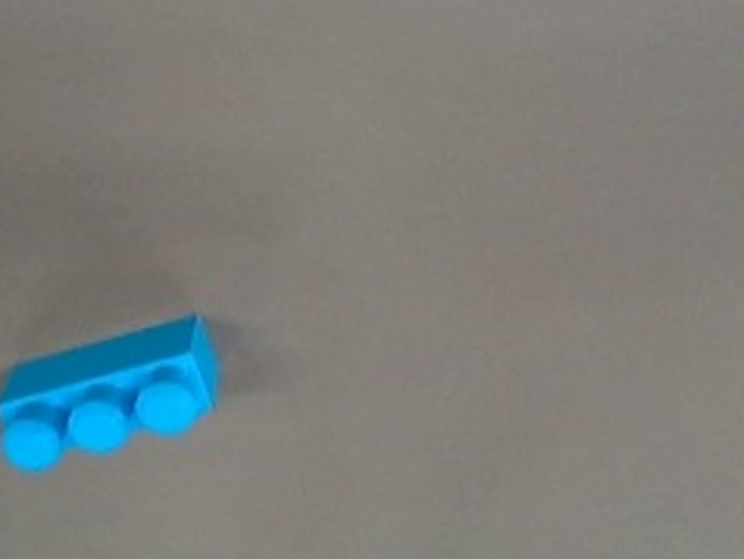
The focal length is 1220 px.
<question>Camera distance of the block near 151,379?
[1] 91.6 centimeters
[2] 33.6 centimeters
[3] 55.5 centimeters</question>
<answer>3</answer>
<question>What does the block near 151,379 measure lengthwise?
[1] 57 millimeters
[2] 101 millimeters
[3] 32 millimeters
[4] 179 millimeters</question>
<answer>2</answer>
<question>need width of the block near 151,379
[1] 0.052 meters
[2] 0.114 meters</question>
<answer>1</answer>
